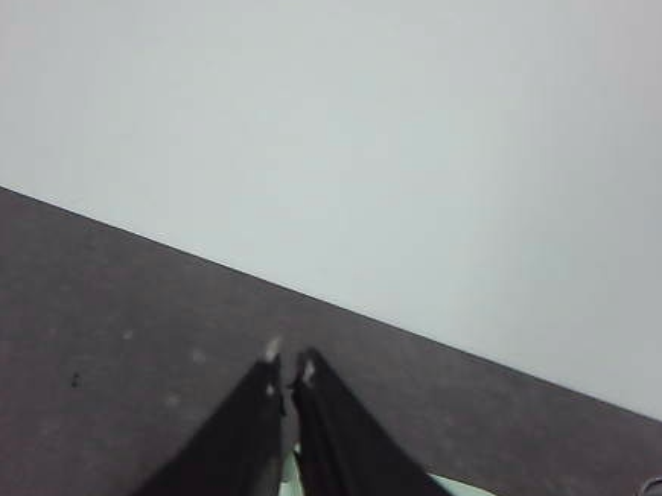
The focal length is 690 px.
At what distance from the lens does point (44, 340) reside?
1.774 ft

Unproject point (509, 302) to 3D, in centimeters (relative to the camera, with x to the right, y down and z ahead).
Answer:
(21.6, 6.5, 86.3)

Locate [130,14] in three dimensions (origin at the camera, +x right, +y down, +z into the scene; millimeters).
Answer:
(-198, -230, 661)

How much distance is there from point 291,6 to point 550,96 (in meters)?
0.294

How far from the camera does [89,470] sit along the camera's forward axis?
1.481 feet

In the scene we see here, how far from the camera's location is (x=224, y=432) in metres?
0.092

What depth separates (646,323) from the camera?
90.1 centimetres

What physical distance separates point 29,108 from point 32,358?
11.74 inches

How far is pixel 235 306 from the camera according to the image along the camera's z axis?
725 mm

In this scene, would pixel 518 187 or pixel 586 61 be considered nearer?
pixel 586 61

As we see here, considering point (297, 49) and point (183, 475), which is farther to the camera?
point (297, 49)

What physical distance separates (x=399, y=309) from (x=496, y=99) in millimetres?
273

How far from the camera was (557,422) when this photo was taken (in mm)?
823

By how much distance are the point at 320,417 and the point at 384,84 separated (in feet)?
2.163

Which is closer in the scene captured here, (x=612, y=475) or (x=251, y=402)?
(x=251, y=402)

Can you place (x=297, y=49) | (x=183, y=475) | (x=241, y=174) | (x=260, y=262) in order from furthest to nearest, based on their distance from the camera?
(x=260, y=262) > (x=241, y=174) > (x=297, y=49) > (x=183, y=475)

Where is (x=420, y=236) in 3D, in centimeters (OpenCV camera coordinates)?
(10.4, -1.4, 80.7)

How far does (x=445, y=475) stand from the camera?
2.062ft

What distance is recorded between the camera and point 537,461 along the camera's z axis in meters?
0.723

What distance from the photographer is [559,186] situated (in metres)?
0.798

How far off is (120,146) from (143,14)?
5.55 inches

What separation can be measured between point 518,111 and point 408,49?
0.141 m

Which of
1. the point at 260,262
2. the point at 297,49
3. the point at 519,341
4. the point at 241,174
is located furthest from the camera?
the point at 519,341
